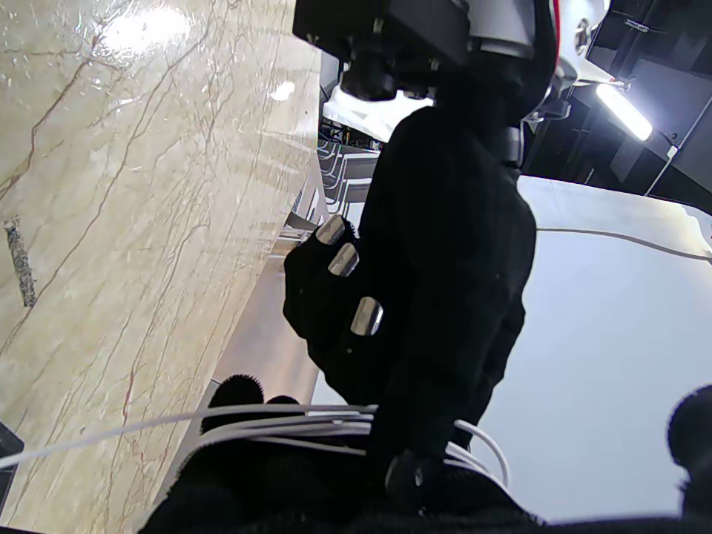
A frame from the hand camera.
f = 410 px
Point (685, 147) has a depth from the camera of 117.4 in.
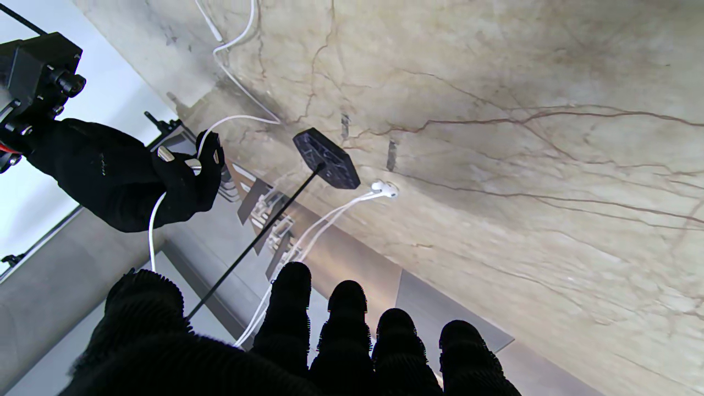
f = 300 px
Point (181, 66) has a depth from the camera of 18.8 in.
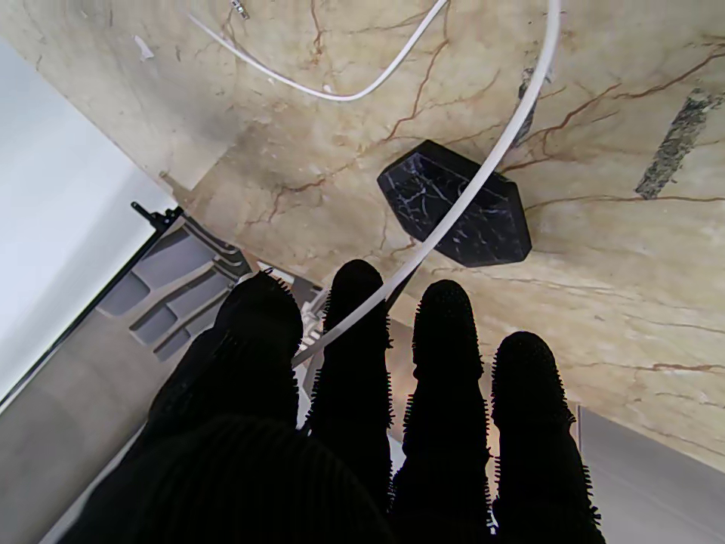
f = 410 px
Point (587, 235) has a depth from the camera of 8.2 in.
